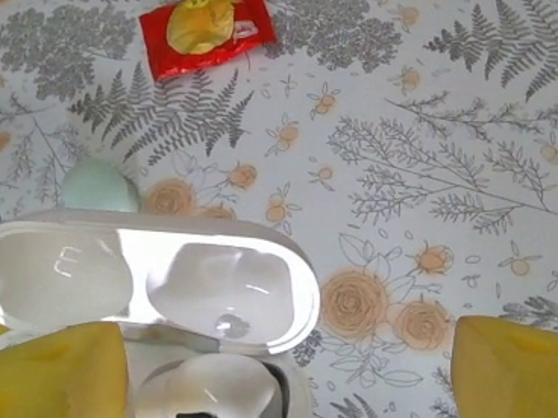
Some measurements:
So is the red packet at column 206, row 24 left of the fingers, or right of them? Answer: Left.
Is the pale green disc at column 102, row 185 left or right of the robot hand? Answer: Left.
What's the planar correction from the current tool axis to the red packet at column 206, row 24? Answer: Left 2.3 in / down 2.3 in.
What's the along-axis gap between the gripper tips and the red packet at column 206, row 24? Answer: About 15.6 in.
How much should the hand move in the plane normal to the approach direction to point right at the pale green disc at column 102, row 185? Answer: Left 4.8 in / down 5.4 in.
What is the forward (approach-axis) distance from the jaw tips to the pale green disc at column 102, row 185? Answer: About 11.0 in.
